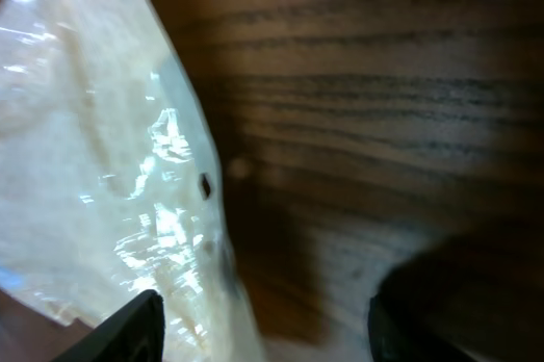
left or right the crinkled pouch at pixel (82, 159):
left
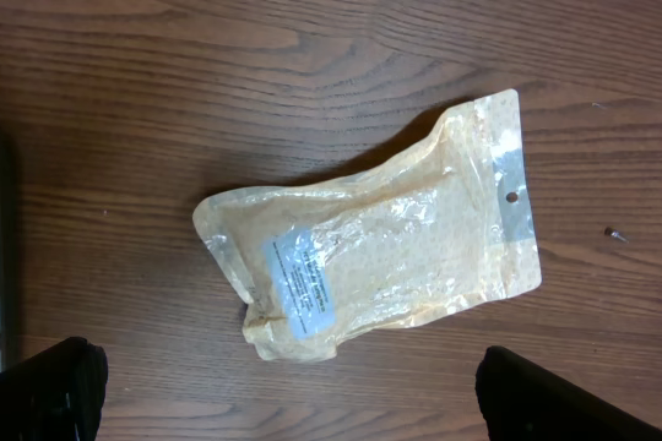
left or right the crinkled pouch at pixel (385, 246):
right
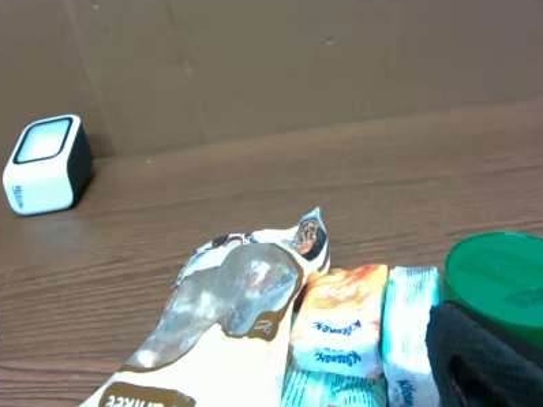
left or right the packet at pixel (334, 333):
right
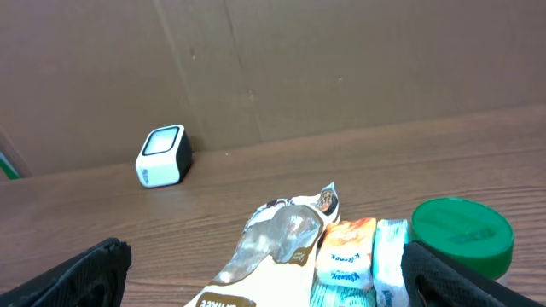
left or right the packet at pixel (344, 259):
right
